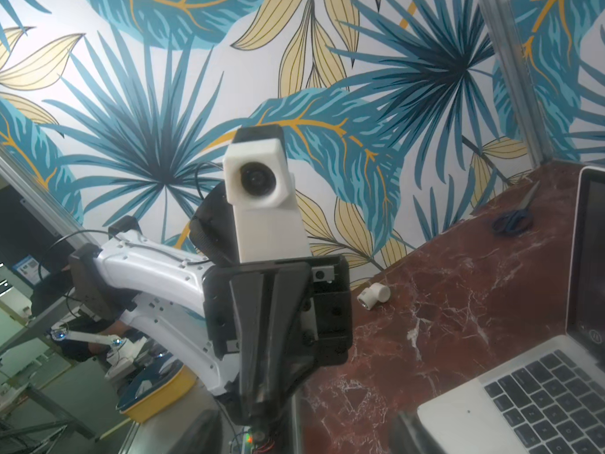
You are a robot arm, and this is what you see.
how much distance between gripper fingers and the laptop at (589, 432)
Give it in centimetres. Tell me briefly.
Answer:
My estimate: 37.7 centimetres.
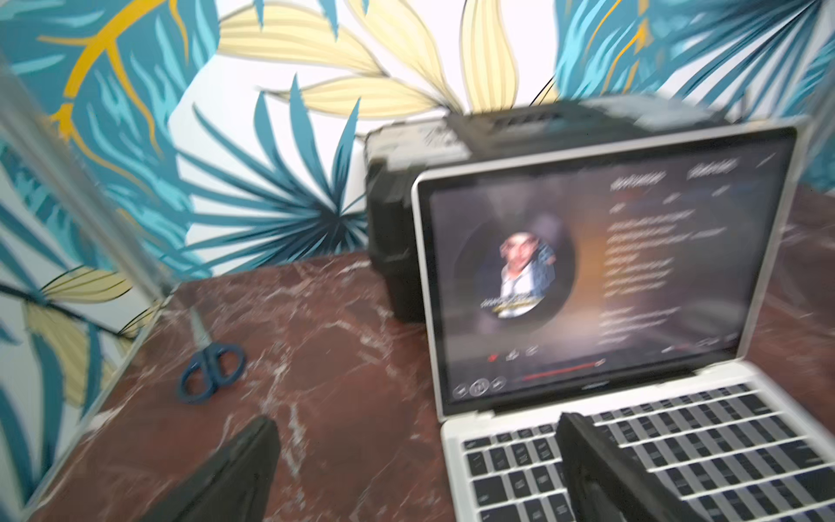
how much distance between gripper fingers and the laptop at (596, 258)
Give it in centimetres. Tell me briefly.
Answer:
My estimate: 20.8 centimetres.
